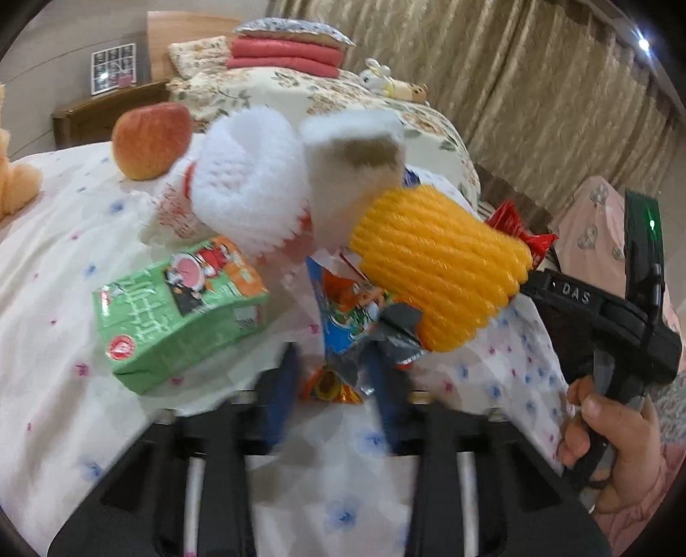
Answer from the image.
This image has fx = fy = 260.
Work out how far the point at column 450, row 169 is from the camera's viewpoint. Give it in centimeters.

76.0

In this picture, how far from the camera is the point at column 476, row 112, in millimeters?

1390

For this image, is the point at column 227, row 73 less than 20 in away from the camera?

No.

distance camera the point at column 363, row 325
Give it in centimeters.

11.7

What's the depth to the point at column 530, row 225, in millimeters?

1705

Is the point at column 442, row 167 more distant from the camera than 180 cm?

No.

